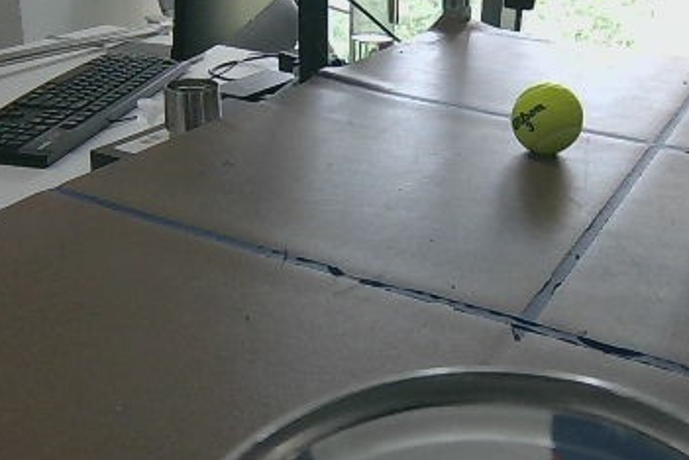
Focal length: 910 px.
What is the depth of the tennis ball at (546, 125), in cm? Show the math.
Real size ≈ 6.6 cm
Edge pixels: (546, 83), (546, 154)
Size in the image = 154 - 83 = 71 px
Depth = focal length * real size / size in the image = 910 * 6.6 / 71 = 84.6 cm
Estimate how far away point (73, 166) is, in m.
1.034
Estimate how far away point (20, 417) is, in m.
0.464
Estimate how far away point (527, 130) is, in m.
0.852
